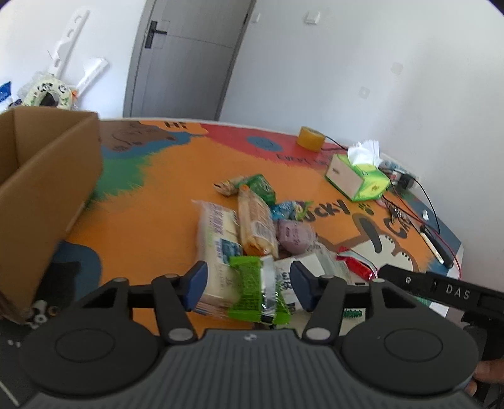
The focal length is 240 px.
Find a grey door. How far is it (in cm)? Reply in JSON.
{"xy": [186, 60], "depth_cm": 155.7}
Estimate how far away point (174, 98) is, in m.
1.729
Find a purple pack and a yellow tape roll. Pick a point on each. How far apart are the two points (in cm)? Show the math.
Purple pack: pixel (294, 234), depth: about 26.2 cm
Yellow tape roll: pixel (310, 143), depth: about 64.0 cm
Offset in the image plane: about 25.1 cm
Depth offset = 64.0 - 26.2 = 37.8 cm
Straight-line distance = sqrt(offset in the image plane^2 + depth offset^2) = sqrt(25.1^2 + 37.8^2) = 45.4 cm
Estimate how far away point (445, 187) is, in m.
0.618
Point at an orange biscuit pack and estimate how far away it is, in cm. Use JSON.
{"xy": [255, 228], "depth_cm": 22.4}
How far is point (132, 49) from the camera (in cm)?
127.7
